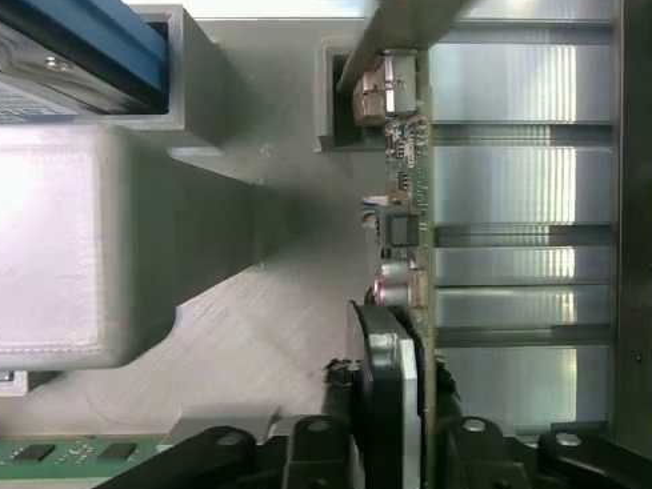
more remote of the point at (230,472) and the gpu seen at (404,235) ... The gpu seen at (404,235).
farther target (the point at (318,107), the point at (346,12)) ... The point at (346,12).
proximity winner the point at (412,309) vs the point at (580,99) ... The point at (412,309).
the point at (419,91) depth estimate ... 123 mm.
